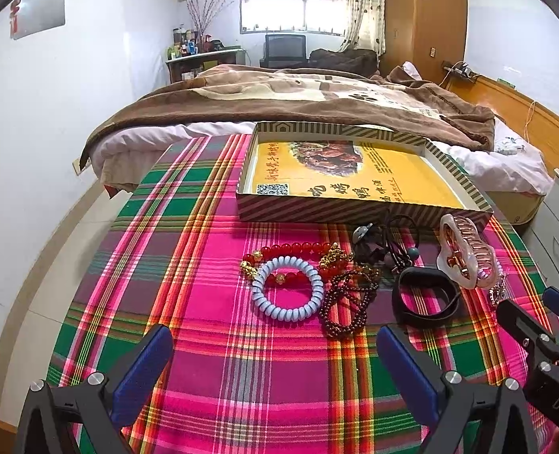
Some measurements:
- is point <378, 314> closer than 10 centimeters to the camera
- No
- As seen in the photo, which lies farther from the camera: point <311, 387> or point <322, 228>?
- I think point <322, 228>.
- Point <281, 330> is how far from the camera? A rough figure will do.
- 17 centimeters or so.
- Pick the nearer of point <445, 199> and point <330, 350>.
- It's point <330, 350>.
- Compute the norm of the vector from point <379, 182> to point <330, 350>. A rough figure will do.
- 24 centimeters or so.
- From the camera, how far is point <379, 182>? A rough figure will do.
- 31 centimeters or so.
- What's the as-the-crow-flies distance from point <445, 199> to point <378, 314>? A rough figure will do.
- roughly 23 centimeters
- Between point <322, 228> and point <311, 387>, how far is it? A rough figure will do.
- It comes to 16 centimeters.
